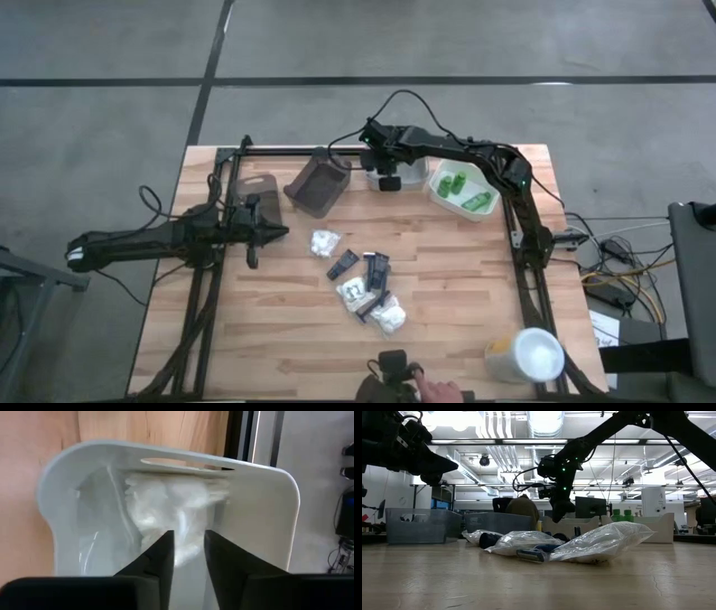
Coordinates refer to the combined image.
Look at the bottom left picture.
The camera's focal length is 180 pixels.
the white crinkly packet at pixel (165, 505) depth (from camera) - 5.0 in
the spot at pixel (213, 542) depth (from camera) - 3.5 in
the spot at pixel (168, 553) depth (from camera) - 3.0 in
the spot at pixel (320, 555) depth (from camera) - 72.4 in
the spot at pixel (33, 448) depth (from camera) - 4.7 in
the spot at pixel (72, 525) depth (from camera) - 4.9 in
